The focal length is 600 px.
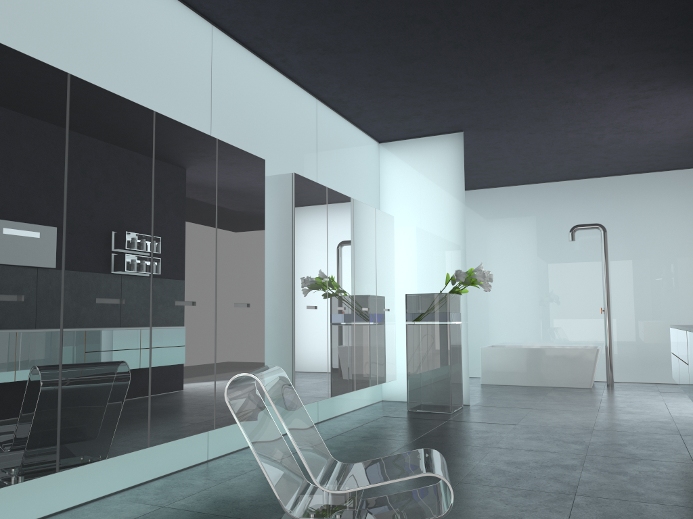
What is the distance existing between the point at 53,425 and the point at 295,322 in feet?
8.74

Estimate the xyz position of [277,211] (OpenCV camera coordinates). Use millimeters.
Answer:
(-660, -585, 5769)

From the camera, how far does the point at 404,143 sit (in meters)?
8.73

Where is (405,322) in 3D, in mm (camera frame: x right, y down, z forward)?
(761, 636, 7706)

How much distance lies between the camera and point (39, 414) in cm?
314

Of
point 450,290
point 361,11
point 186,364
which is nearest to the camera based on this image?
point 186,364

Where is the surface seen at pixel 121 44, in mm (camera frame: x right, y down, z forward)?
(-1614, -1640, 4303)

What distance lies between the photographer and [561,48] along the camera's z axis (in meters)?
5.84

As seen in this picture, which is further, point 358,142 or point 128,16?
point 358,142

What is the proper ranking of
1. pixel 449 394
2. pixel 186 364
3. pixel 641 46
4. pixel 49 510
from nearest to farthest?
pixel 49 510, pixel 186 364, pixel 641 46, pixel 449 394

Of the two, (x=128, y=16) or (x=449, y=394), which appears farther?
(x=449, y=394)

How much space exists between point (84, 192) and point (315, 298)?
2.90 m

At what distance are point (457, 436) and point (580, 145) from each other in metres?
5.36

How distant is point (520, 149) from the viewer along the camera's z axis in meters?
9.30

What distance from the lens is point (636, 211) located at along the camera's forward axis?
10871 mm

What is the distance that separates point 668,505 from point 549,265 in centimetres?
808

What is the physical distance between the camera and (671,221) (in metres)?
10.6

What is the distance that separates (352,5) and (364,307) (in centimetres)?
340

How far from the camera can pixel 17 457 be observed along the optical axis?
9.89 ft

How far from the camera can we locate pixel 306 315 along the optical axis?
5.83 m

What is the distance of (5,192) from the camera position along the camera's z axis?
9.88 feet

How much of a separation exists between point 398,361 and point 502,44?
4.51 m

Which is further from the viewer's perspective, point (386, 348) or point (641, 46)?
point (386, 348)
